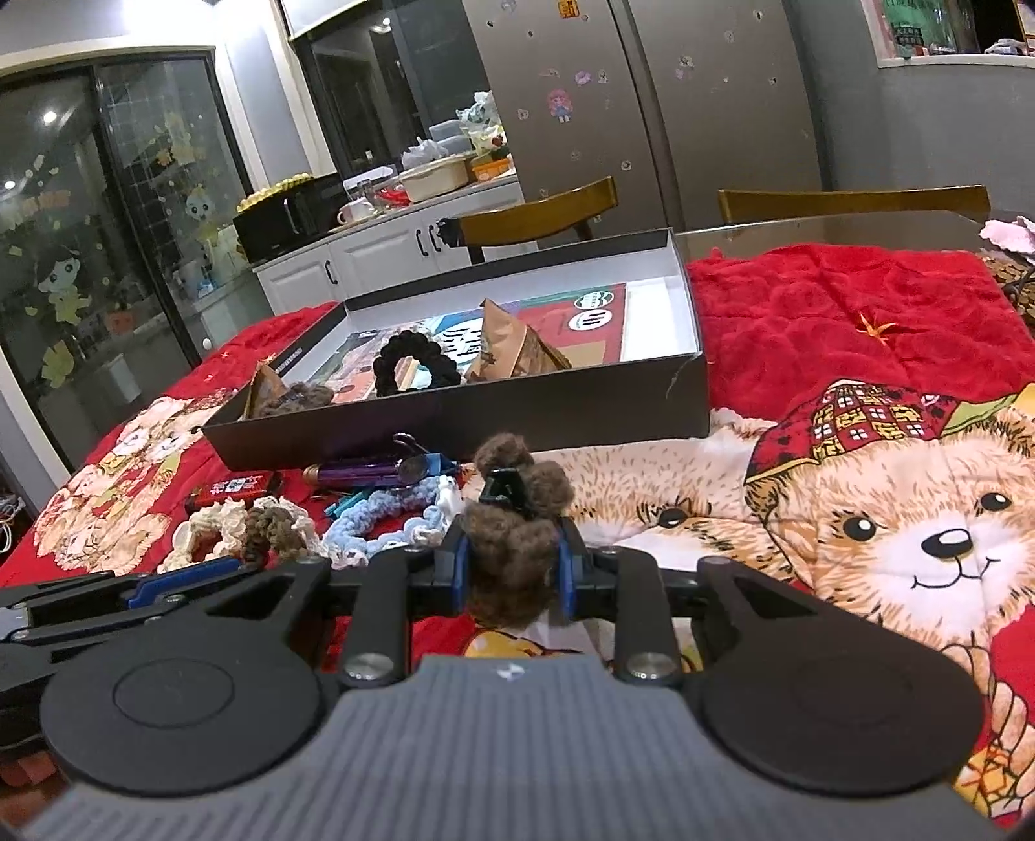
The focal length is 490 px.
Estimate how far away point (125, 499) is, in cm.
33.4
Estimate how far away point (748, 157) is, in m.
1.151
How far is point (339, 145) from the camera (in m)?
2.131
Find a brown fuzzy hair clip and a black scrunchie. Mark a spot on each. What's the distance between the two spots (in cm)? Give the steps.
Brown fuzzy hair clip: pixel (515, 544), depth ≈ 12.4 cm
Black scrunchie: pixel (407, 343), depth ≈ 28.8 cm
Gap in the image plane ≈ 10.0 cm
Depth gap = 28.8 - 12.4 = 16.4 cm
Total distance = √(gap in the image plane² + depth gap²) = √(10.0² + 16.4²) = 19.2 cm
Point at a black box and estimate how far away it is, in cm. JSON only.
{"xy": [652, 398], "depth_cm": 19.8}
